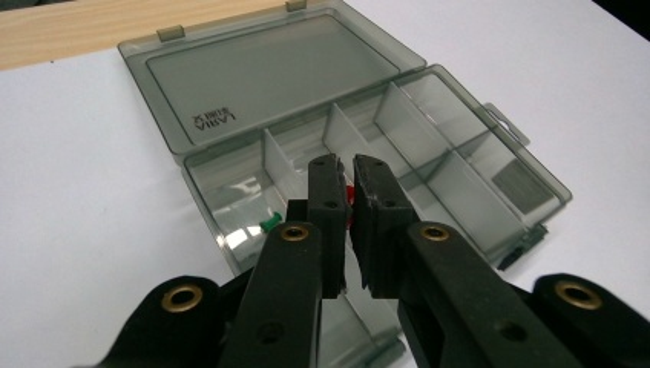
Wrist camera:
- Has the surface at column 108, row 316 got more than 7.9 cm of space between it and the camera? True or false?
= true
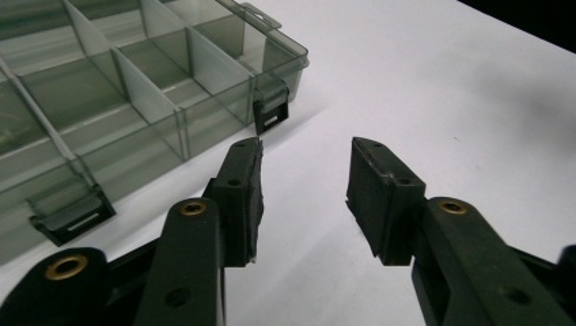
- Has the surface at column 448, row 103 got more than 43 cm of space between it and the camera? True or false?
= false
